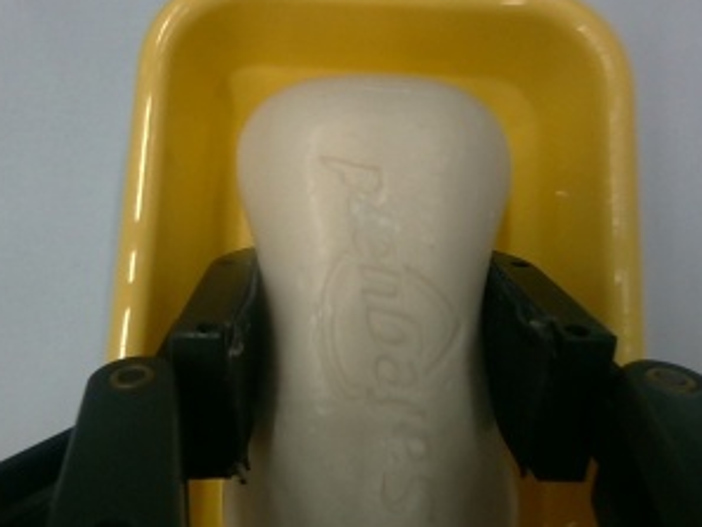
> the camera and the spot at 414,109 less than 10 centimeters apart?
Yes
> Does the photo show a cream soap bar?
Yes
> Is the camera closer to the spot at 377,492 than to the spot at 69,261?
Yes
